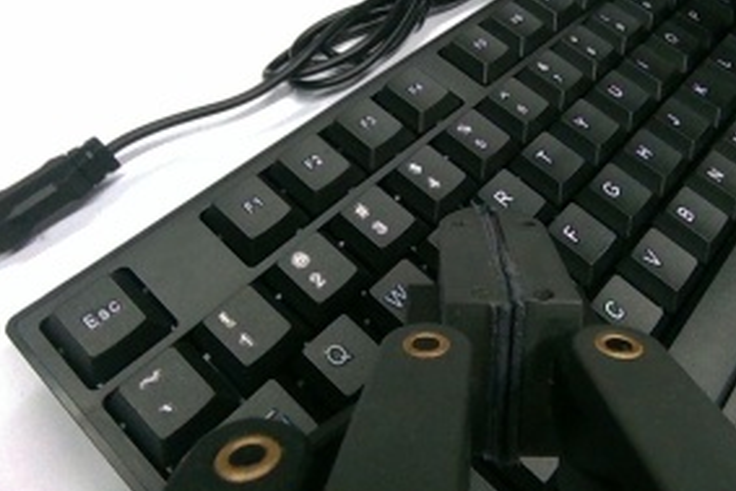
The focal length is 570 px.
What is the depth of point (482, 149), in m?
0.150
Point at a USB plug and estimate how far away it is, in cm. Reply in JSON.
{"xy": [16, 211], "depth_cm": 13.6}
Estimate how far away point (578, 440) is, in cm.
6.9
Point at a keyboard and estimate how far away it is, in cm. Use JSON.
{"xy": [638, 110], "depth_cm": 16.8}
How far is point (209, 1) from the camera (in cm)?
20.2
